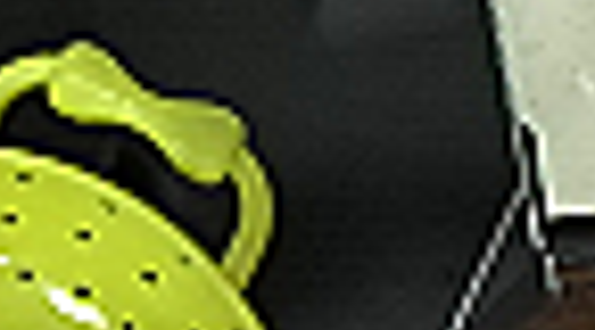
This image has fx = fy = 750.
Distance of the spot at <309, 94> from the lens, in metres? 0.420 metres.
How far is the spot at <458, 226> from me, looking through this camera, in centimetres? Depth: 39.5 centimetres.
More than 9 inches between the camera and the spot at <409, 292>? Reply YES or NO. YES
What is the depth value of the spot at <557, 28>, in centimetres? Maybe 64.4 centimetres.
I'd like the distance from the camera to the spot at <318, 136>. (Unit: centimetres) It's about 41.6 centimetres away.
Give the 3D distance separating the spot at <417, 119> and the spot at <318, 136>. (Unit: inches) ~2.1 inches
